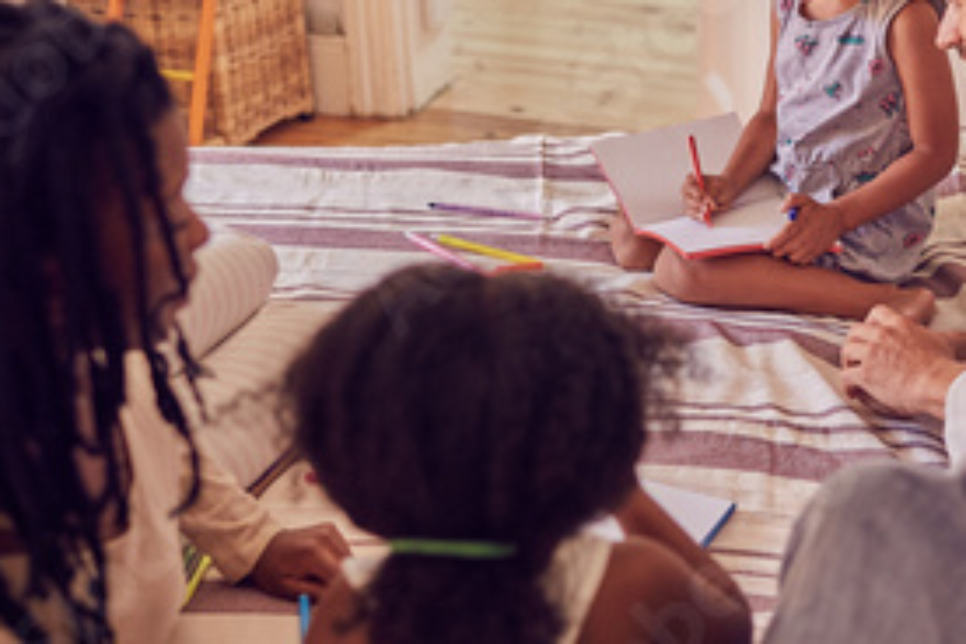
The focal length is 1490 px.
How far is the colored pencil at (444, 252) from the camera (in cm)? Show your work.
Edges: (404, 234), (484, 260)
True span parallel to the image plane ~ 11.0 cm
Span in pixels = sqrt((484 - 404)**2 + (260 - 234)**2) = 84 px
Distance from the camera = focal length * true span / span in pixels = 1490 * 11.0 / 84 = 195.1 cm
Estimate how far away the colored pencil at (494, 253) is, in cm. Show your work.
Edges: (436, 240), (542, 268)
True span parallel to the image plane ~ 14.2 cm
Span in pixels = sqrt((542 - 436)**2 + (268 - 240)**2) = 110 px
Distance from the camera = focal length * true span / span in pixels = 1490 * 14.2 / 110 = 192.3 cm
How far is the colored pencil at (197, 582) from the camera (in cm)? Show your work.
Edges: (210, 560), (183, 605)
True span parallel to the image plane ~ 4.7 cm
Span in pixels = sqrt((210 - 183)**2 + (605 - 560)**2) = 52 px
Distance from the camera = focal length * true span / span in pixels = 1490 * 4.7 / 52 = 134.7 cm
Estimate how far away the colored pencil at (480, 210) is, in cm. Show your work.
Edges: (426, 205), (546, 217)
True span parallel to the image plane ~ 16.8 cm
Span in pixels = sqrt((546 - 426)**2 + (217 - 205)**2) = 121 px
Distance from the camera = focal length * true span / span in pixels = 1490 * 16.8 / 121 = 206.9 cm
